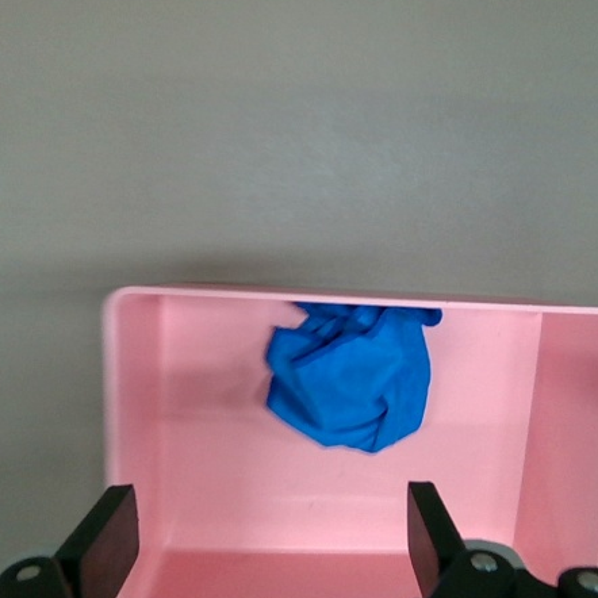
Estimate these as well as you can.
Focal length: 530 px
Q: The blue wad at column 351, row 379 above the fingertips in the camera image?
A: yes
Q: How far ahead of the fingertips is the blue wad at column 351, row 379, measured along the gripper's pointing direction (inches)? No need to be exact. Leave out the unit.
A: 8
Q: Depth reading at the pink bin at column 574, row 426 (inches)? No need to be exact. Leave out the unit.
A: 15
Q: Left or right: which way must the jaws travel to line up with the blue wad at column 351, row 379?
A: right
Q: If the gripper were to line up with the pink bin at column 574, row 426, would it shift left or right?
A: right
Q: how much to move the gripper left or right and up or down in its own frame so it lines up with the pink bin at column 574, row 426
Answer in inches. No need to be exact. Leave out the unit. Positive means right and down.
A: 8, 2
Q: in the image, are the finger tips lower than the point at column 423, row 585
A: no
